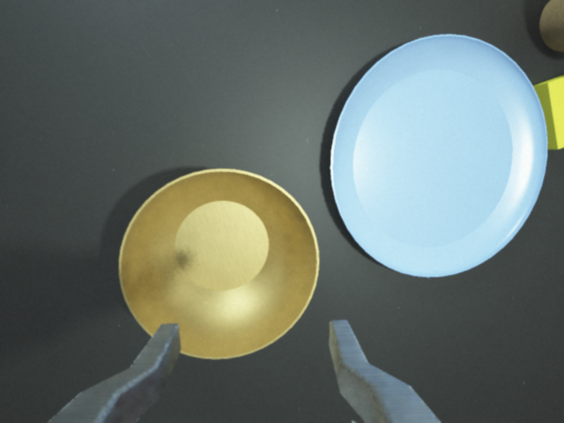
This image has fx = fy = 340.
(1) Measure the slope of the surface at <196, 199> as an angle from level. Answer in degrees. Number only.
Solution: 42
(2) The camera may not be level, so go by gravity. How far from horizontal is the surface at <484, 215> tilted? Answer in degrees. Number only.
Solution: 1
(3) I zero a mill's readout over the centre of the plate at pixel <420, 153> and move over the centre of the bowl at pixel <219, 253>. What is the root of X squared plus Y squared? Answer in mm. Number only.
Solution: 215
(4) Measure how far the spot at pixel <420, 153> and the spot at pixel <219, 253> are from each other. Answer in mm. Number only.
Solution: 207
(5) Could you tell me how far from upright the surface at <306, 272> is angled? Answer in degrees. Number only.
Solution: 10
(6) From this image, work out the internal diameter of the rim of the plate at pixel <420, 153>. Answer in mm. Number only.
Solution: 216
